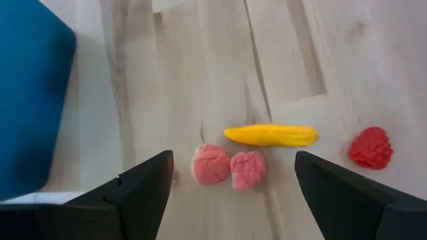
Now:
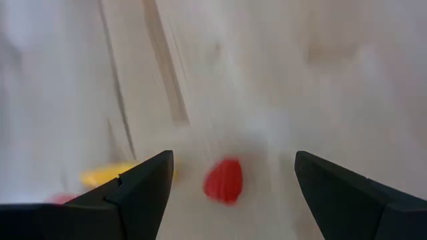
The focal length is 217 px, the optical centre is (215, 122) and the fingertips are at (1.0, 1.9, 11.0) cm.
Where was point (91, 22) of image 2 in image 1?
out of view
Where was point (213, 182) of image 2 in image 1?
[359, 148]
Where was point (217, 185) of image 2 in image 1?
[363, 151]
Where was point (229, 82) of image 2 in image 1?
[371, 58]
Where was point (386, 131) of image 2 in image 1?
out of view
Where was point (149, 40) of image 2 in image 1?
[288, 15]
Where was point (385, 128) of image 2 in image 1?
out of view
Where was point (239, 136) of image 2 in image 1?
[379, 108]
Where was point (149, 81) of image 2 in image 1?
[287, 54]
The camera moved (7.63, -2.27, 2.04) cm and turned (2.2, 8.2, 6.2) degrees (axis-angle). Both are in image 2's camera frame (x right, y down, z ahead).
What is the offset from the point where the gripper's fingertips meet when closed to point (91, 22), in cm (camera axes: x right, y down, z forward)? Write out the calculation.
Same point in image 1: out of view, so can't triangulate
Estimated depth ~ 17.8 cm
Right of the camera ~ -10.3 cm
Down from the camera ~ -8.3 cm
From the fingertips = (right, down, depth) - fingertips = (-10.3, -8.3, 17.8) - (1.0, 1.9, 11.0) = (-11.3, -10.2, 6.8) cm
Would the fingertips close on that exact spot? no
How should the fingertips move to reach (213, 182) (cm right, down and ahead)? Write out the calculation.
Same point in image 1: (359, 148)
Lens distortion: small
Corrected for the turn = (359, 148) rotated by (-2.2, -8.2, -6.2) degrees = (321, 141)
Parallax in x = 321 - 213 = 108 px
Pixels from centre = 321 - 215 = 106 px
Depth = (focal length * move right - pixels from centre * move ahead) / parallax = (217 * 7.63 - 106 * 2.04) / 108 = (1655.71 - 216.24) / 108 = 1439.47 / 108 = 13.3 cm
Right of the camera = (x - centre x) * depth / focal length = (213 - 215) * 13.3 / 217 = -0.1 cm
Down from the camera = (y - centre y) * depth / focal length = (182 - 122) * 13.3 / 217 = 3.7 cm
From the fingertips = (right, down, depth) - fingertips = (-0.1, 3.7, 13.3) - (1.0, 1.9, 11.0) = (-1.1, 1.8, 2.3) cm
Would the fingertips close on that exact spot? no
